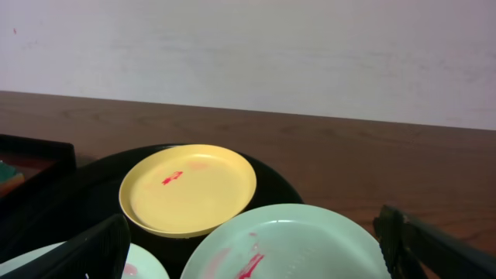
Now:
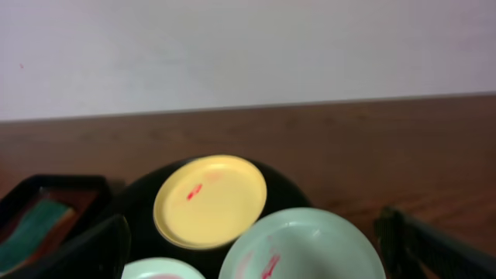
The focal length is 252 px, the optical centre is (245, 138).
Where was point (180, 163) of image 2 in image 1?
[162, 147]
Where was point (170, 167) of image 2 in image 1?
[149, 148]
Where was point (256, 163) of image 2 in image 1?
[249, 158]
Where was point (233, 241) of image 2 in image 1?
[208, 232]
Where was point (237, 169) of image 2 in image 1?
[226, 161]
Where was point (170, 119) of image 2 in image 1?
[161, 110]
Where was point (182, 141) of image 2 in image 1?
[169, 130]
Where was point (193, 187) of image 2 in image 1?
[171, 173]
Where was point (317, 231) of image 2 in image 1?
[312, 228]
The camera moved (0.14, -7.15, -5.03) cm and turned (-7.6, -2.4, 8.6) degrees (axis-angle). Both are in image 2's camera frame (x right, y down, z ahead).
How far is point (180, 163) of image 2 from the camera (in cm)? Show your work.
Match in image 1: (162, 147)
Lens distortion: small
Corrected for the turn = (162, 147) rotated by (7.6, 2.4, -8.6) degrees = (173, 125)
Shift in y = 125 - 163 = -38 px
Pixels from centre = 125 - 138 = -13 px
Depth = (focal length * move down - pixels from centre * move ahead) / shift = (252 * (-7.15) - (-13) * (-5.03)) / (-38) = (-1801.8 - 65.39) / (-38) = -1867.19 / (-38) = 49.1 cm
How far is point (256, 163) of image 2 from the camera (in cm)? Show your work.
Match in image 1: (249, 158)
Lens distortion: small
Corrected for the turn = (249, 158) rotated by (7.6, 2.4, -8.6) degrees = (260, 123)
Shift in y = 123 - 163 = -40 px
Pixels from centre = 123 - 138 = -15 px
Depth = (focal length * move down - pixels from centre * move ahead) / shift = (252 * (-7.15) - (-15) * (-5.03)) / (-40) = (-1801.8 - 75.45) / (-40) = -1877.25 / (-40) = 46.9 cm
